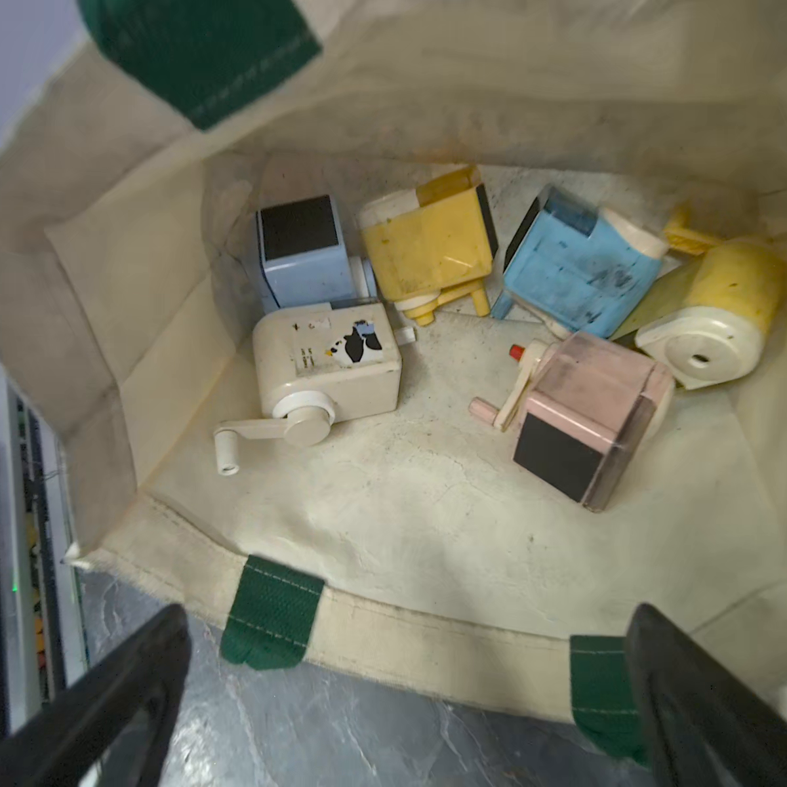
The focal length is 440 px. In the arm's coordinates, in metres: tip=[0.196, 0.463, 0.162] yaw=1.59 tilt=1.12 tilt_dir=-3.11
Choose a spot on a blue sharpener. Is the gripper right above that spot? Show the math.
Blue sharpener: at (582, 269)
Where the gripper would land: (410, 696)
Gap right in the image ≈ 0.100 m
Gap up in the image ≈ 0.189 m
Image right, in the arm's axes = (cos(yaw), sin(yaw)) = (cos(1.59), sin(1.59)) = (-0.019, 1.000)
Image up, in the arm's axes = (-sin(yaw), cos(yaw)) = (-1.000, -0.019)
Move = gap right · image right + gap up · image up = 0.100 · (-0.019, 1.000) + 0.189 · (-1.000, -0.019) = (-0.191, 0.096) m
New position = tip + move = (0.196, 0.463) + (-0.191, 0.096) = (0.005, 0.559) m
Distance to move = √((-0.191)² + 0.096²) = 0.214 m
Lined up (within 0.02 m)? 0.214 ≥ 0.02, so no
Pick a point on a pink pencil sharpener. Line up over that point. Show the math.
Pink pencil sharpener: at (591, 395)
Where the gripper would land: (410, 696)
Gap right in the image ≈ 0.092 m
Gap up in the image ≈ 0.116 m
Image right, in the arm's axes = (cos(yaw), sin(yaw)) = (cos(1.59), sin(1.59)) = (-0.019, 1.000)
Image up, in the arm's axes = (-sin(yaw), cos(yaw)) = (-1.000, -0.019)
Move = gap right · image right + gap up · image up = 0.092 · (-0.019, 1.000) + 0.116 · (-1.000, -0.019) = (-0.118, 0.090) m
New position = tip + move = (0.196, 0.463) + (-0.118, 0.090) = (0.078, 0.553) m
Distance to move = √((-0.118)² + 0.090²) = 0.148 m
Lined up to begin with (within 0.02 m)? 0.148 ≥ 0.02, so no
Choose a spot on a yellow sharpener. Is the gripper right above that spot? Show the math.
Yellow sharpener: at (429, 236)
Where the gripper would land: (410, 696)
Gap right in the image ≈ 0.012 m
Gap up in the image ≈ 0.213 m
Image right, in the arm's axes = (cos(yaw), sin(yaw)) = (cos(1.59), sin(1.59)) = (-0.019, 1.000)
Image up, in the arm's axes = (-sin(yaw), cos(yaw)) = (-1.000, -0.019)
Move = gap right · image right + gap up · image up = 0.012 · (-0.019, 1.000) + 0.213 · (-1.000, -0.019) = (-0.213, 0.008) m
New position = tip + move = (0.196, 0.463) + (-0.213, 0.008) = (-0.017, 0.471) m
Distance to move = √((-0.213)² + 0.008²) = 0.213 m
Lined up (within 0.02 m)? 0.213 ≥ 0.02, so no
